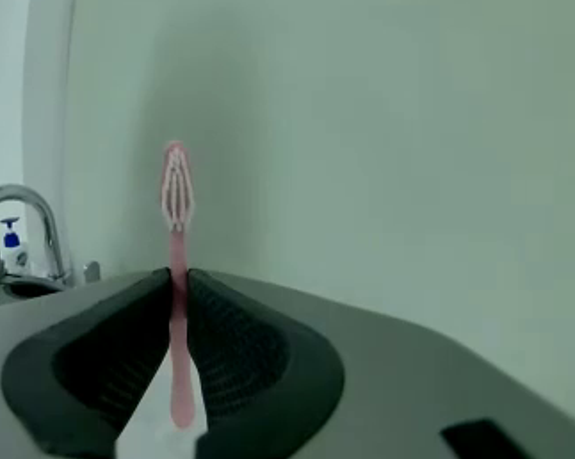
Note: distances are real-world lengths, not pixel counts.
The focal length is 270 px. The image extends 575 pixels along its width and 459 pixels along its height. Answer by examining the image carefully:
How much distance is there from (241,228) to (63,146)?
0.494 m

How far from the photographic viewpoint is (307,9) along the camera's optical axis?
319mm

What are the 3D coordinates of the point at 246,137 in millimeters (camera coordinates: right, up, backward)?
(-58, 139, -401)

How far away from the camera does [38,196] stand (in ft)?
0.844

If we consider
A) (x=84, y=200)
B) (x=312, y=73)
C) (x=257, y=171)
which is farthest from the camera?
(x=84, y=200)

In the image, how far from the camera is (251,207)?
433 millimetres

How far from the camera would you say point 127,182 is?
49.4 centimetres

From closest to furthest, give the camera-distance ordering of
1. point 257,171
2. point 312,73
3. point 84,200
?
1. point 312,73
2. point 257,171
3. point 84,200

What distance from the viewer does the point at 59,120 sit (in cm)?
45.1

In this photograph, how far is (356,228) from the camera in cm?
39.7

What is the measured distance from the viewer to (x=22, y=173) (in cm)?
39.6

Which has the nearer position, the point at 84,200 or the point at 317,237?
the point at 317,237

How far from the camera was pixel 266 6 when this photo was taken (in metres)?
0.327

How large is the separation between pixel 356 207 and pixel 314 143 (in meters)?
0.105

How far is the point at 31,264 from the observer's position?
1.312ft

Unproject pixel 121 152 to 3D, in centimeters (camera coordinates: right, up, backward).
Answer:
(-34.3, 15.1, -47.7)

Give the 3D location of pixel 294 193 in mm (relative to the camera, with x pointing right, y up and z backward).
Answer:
(11, 52, -407)

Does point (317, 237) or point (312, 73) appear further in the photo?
point (317, 237)

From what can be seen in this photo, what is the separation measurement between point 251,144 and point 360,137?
0.158 m

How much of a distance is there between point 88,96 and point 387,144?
638mm

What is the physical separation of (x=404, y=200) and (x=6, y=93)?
2.910 ft

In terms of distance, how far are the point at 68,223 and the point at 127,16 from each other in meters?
0.550
